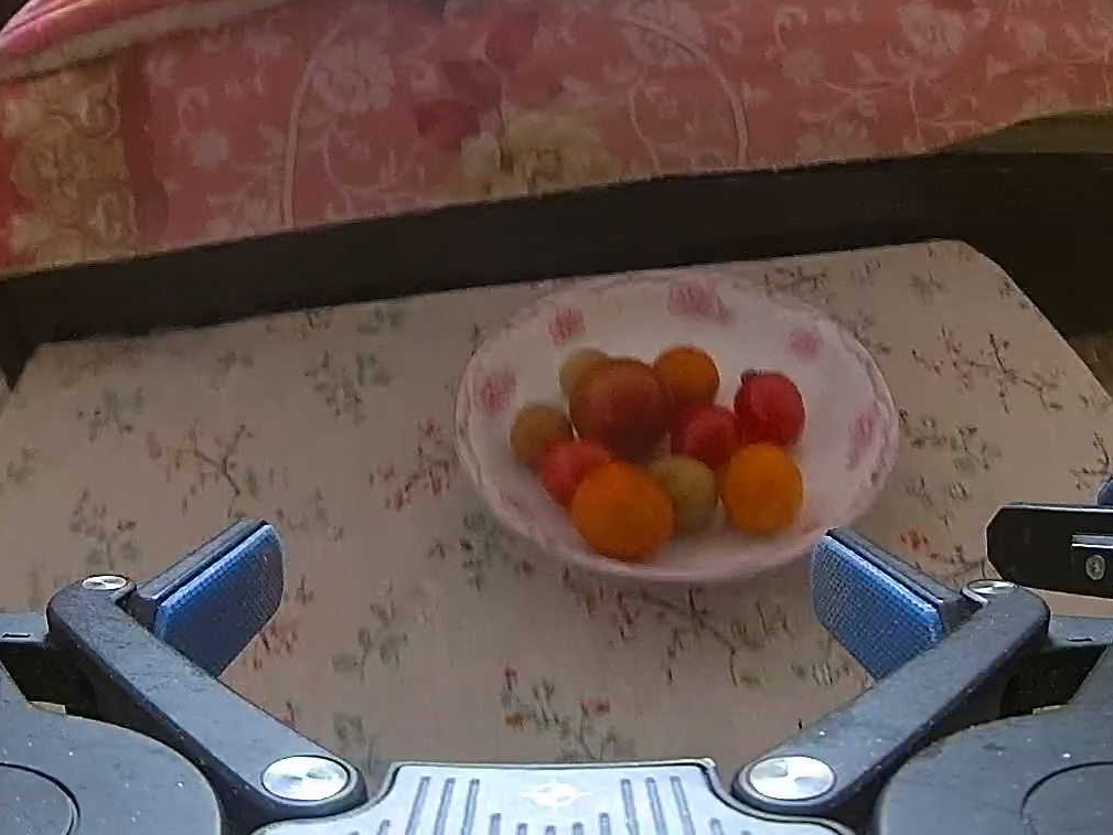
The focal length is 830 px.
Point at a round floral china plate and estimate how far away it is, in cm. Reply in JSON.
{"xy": [845, 448], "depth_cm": 32.9}
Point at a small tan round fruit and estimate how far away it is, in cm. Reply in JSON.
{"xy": [693, 488], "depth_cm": 30.4}
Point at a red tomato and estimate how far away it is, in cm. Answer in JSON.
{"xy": [772, 414], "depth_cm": 33.6}
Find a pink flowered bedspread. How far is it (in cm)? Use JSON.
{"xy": [404, 95], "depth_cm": 41.2}
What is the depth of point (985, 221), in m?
0.48
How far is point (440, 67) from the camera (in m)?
0.41
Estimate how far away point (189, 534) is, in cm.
32.8
